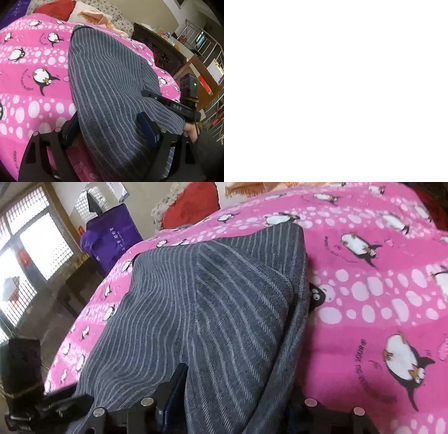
Which lies at the greater depth: the grey striped garment at 106,78 or the dark wooden cabinet at 158,46?
the dark wooden cabinet
Depth to the spot at pixel 140,52, please. (Unit: centimetres)
approx. 41.7 cm
I'd like the distance from the camera to the spot at pixel 136,32. (Unit: centimetres)
approx. 103.9 cm
